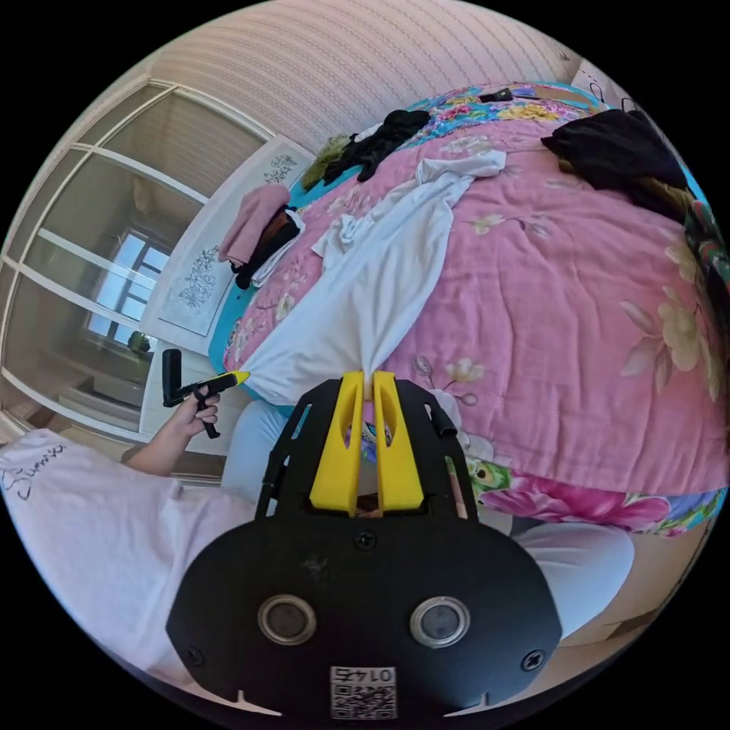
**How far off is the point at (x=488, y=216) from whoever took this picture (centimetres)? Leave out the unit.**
20.0

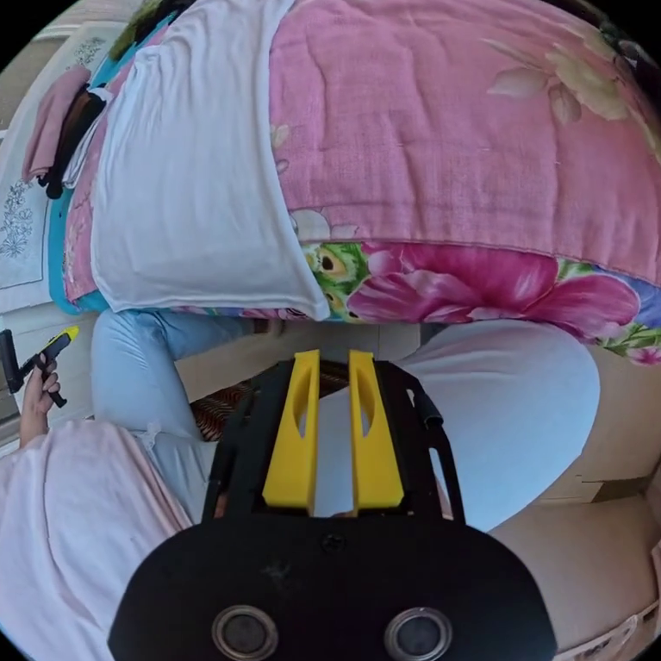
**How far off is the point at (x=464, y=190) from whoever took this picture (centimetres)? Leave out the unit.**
10.5

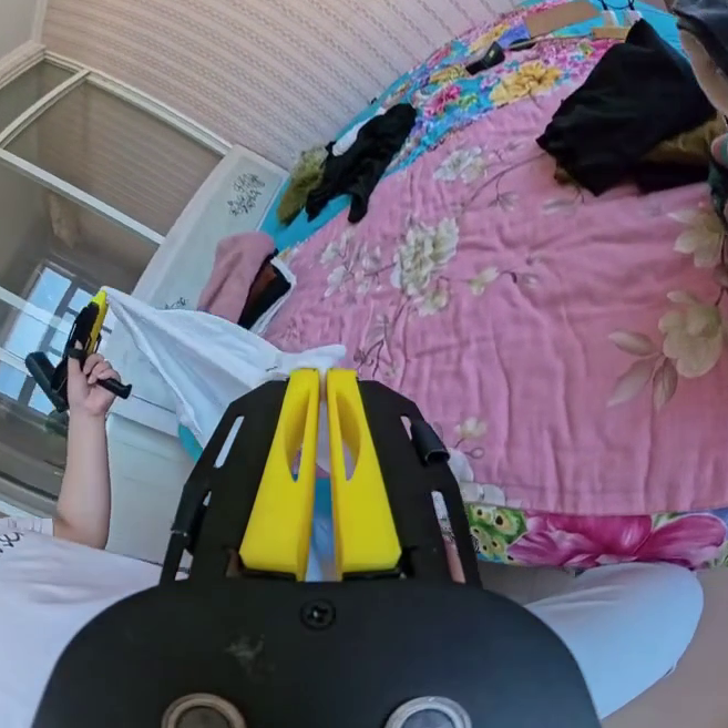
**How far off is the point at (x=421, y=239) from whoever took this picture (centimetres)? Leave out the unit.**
52.9

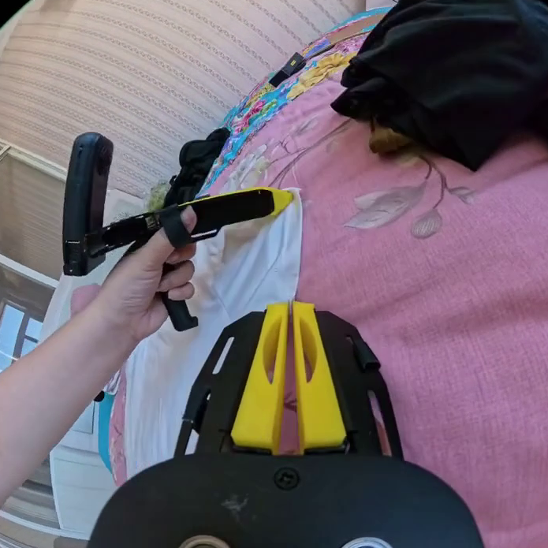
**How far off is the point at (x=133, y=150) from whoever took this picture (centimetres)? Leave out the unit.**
120.9

